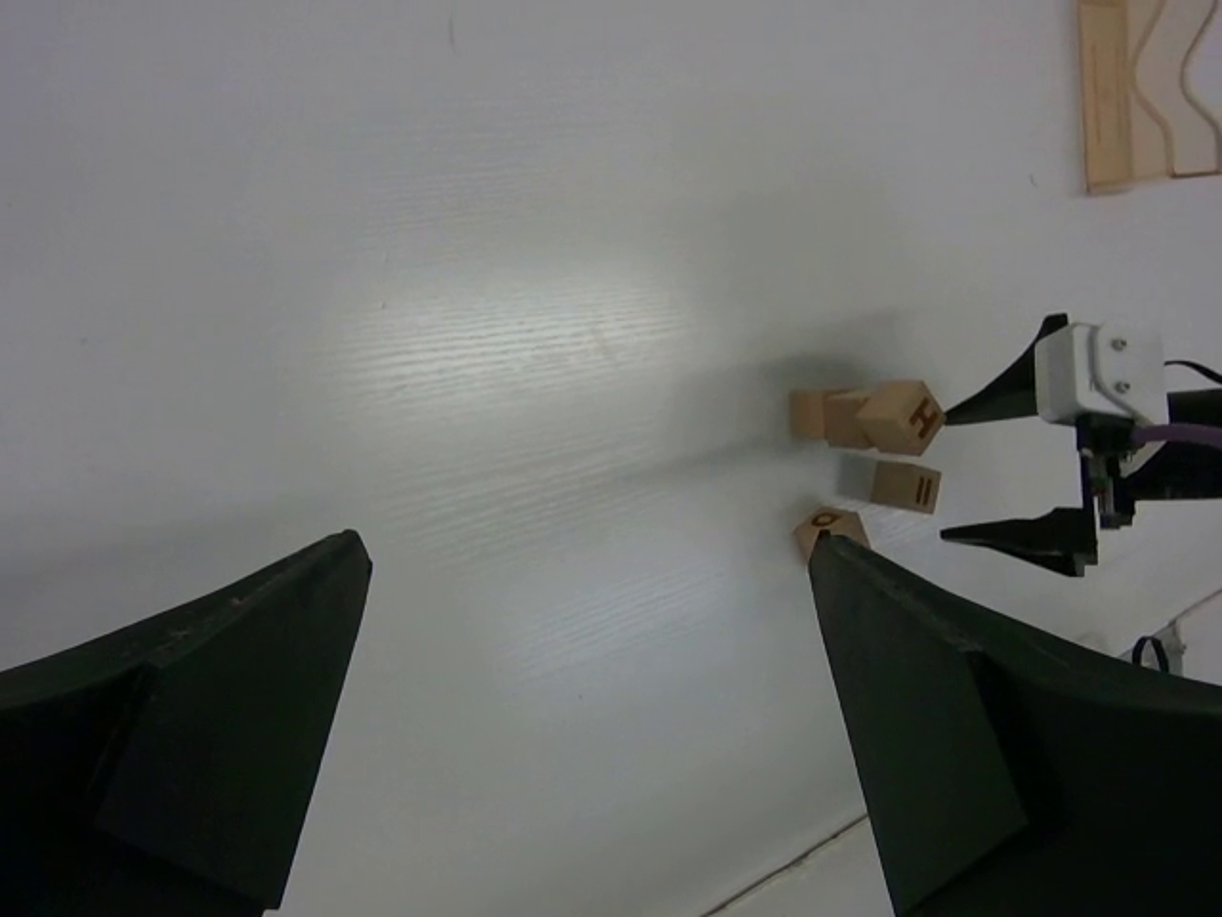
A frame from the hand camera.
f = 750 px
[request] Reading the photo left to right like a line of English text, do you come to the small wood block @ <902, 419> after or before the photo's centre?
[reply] After
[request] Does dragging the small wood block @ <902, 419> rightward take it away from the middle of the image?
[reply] Yes
